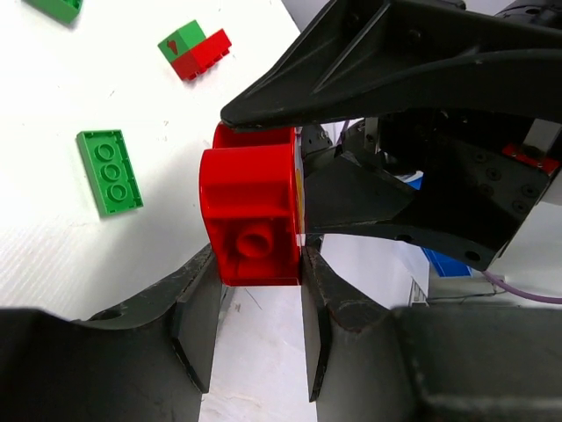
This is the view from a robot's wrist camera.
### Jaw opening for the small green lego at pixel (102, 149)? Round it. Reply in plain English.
The real width of the small green lego at pixel (102, 149) is roughly 3 cm.

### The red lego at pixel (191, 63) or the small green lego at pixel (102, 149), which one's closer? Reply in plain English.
From the camera's viewpoint, the closer of the small green lego at pixel (102, 149) and the red lego at pixel (191, 63) is the small green lego.

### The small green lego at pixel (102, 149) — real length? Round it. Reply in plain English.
The true length of the small green lego at pixel (102, 149), not its pixel size, is 6 cm.

